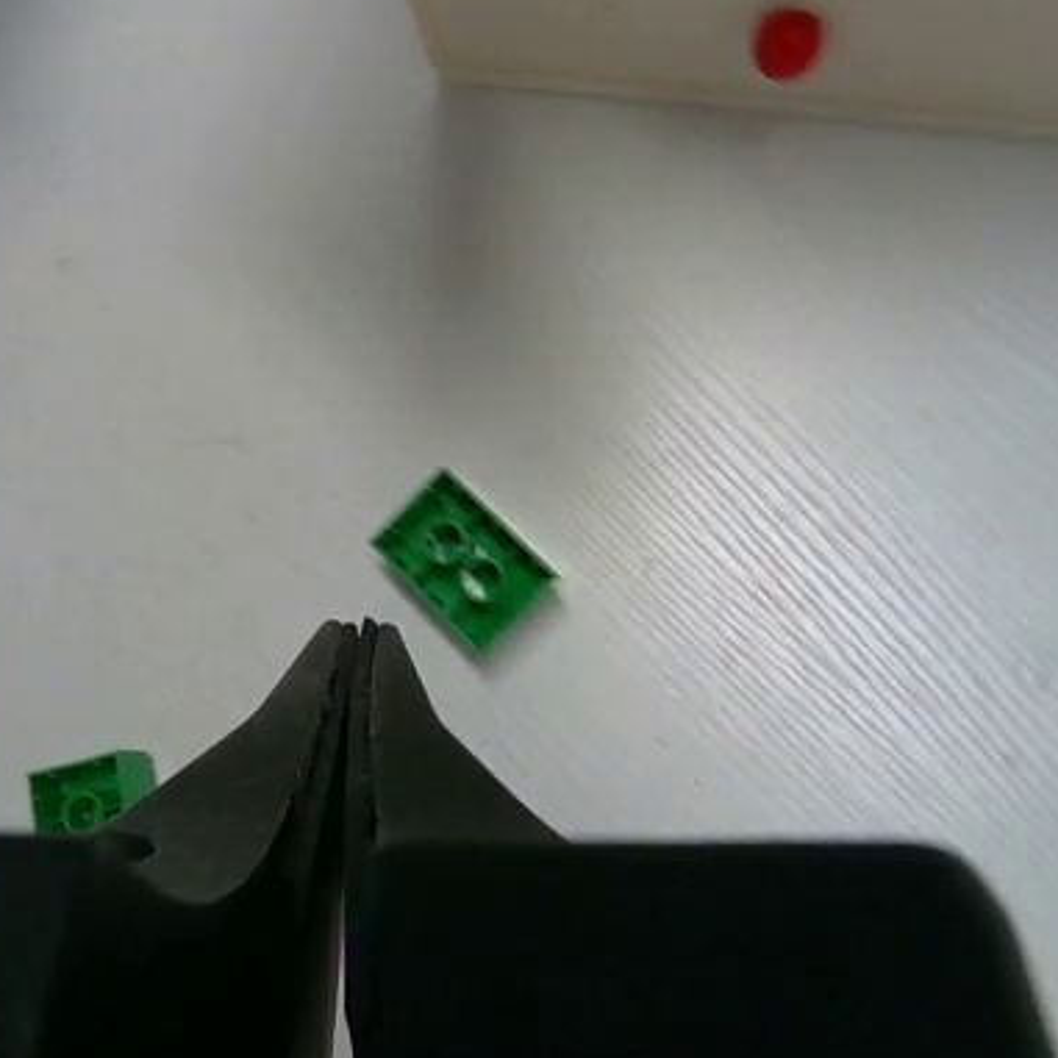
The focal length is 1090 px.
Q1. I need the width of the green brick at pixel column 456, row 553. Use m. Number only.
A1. 0.033

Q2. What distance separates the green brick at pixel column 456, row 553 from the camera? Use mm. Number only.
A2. 314

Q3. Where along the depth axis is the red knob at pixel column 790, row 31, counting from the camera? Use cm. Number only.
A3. 29.8

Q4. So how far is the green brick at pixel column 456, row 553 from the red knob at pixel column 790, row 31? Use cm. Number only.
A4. 17.2

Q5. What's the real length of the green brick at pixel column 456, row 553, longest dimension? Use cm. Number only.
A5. 4.7

